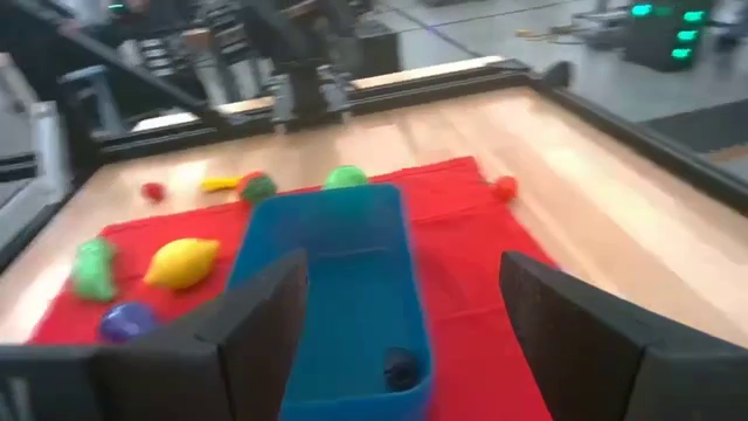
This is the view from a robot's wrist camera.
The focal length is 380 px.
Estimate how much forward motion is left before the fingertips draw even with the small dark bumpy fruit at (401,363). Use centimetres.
Something like 10.1 cm.
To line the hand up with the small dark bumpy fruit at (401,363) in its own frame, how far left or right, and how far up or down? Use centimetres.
Shift 0.8 cm right and 12.5 cm down.
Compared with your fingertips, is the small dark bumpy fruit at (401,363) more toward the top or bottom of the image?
The small dark bumpy fruit at (401,363) is closer to the bottom edge than the fingertips.
